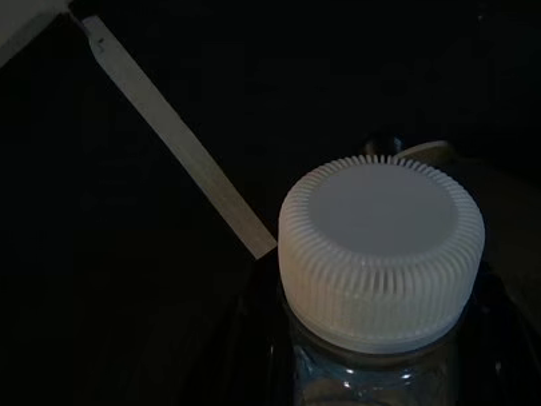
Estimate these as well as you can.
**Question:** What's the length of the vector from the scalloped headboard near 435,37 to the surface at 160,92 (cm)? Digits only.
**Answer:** scalloped headboard not found

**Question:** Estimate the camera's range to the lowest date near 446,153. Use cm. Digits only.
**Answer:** not in this picture

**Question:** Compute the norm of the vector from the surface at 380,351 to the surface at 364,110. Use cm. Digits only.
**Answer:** 54.2

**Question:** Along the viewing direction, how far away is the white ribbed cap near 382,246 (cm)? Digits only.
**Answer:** 7.0

